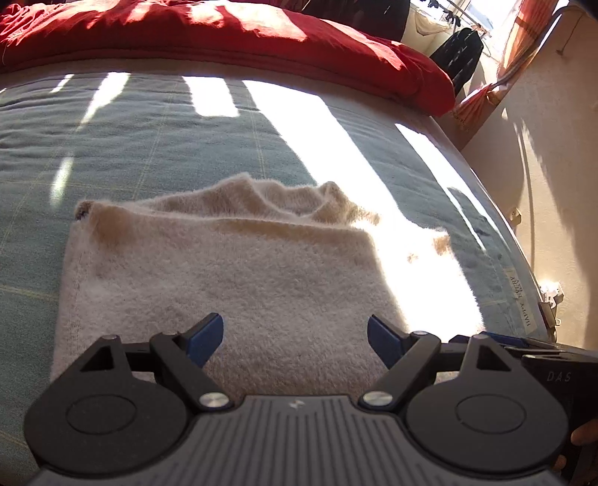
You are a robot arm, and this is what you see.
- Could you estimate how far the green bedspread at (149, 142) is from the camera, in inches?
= 13.7
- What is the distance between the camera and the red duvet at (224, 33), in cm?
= 53.5
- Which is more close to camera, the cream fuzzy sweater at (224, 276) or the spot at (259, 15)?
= cream fuzzy sweater at (224, 276)
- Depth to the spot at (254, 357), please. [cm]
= 19.6
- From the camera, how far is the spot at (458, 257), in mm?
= 435
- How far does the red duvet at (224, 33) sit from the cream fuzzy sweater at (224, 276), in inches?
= 26.3
